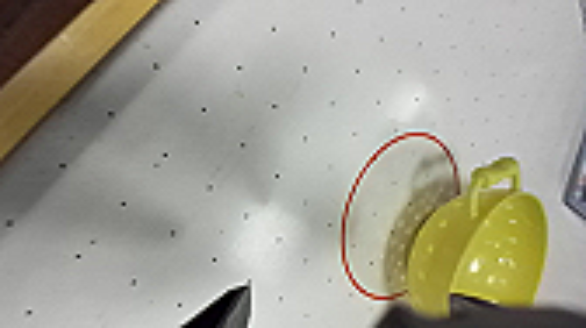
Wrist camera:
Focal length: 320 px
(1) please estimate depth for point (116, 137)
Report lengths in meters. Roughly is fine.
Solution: Around 0.13 meters.
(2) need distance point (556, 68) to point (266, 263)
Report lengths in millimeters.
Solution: Somewhere around 343 millimeters.
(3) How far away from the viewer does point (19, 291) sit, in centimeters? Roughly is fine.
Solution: Looks like 12 centimeters.
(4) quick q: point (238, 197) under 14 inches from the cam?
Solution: Yes.
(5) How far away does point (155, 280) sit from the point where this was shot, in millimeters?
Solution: 144 millimeters from the camera.
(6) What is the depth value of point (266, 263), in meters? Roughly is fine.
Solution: I'd say 0.17 meters.
